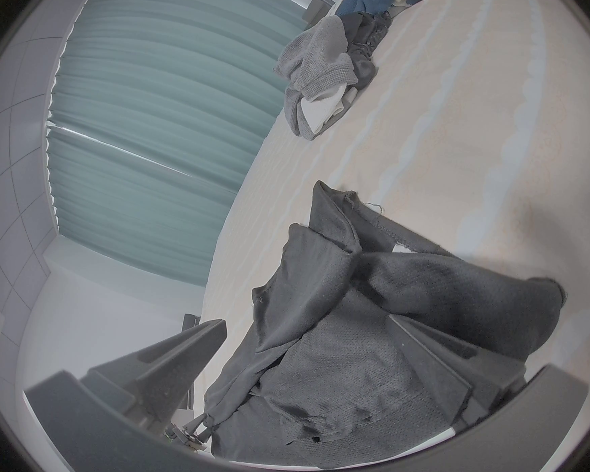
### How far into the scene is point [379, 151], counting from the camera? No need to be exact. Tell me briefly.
Depth: 0.15 metres.

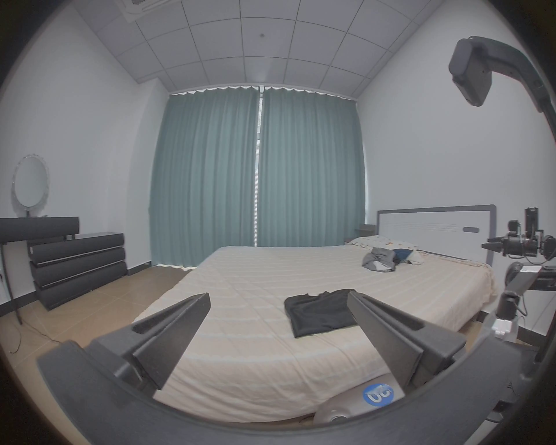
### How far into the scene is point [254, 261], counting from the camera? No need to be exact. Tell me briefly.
Depth: 1.11 metres.

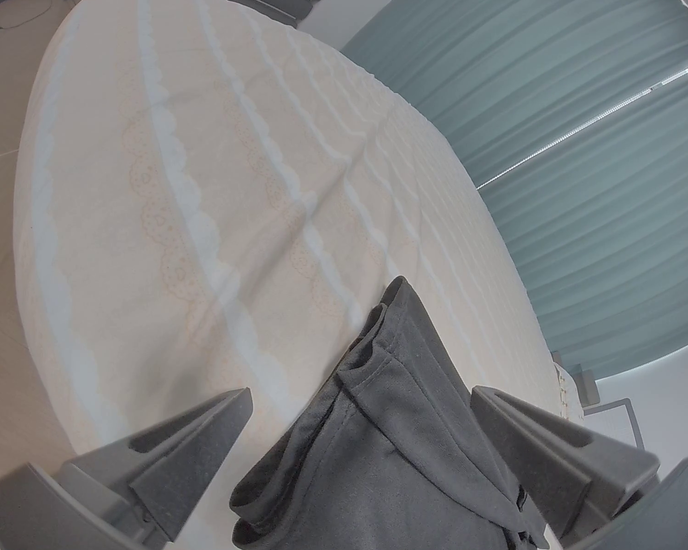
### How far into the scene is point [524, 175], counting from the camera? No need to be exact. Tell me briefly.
Depth: 1.18 metres.

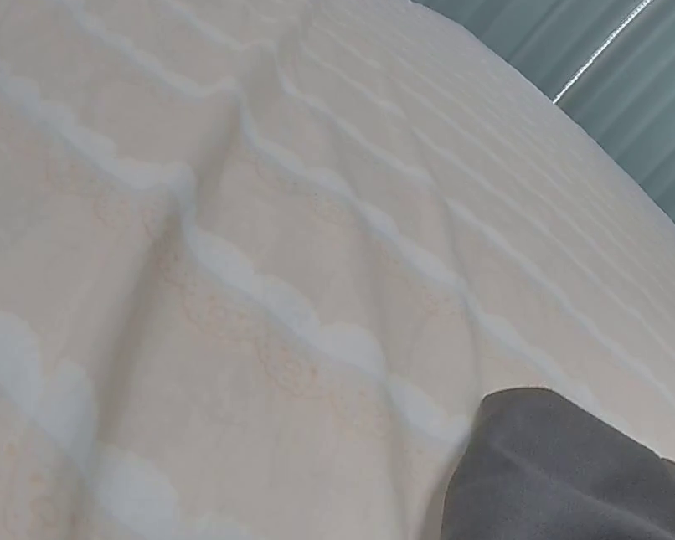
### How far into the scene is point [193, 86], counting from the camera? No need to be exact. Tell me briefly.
Depth: 0.23 metres.

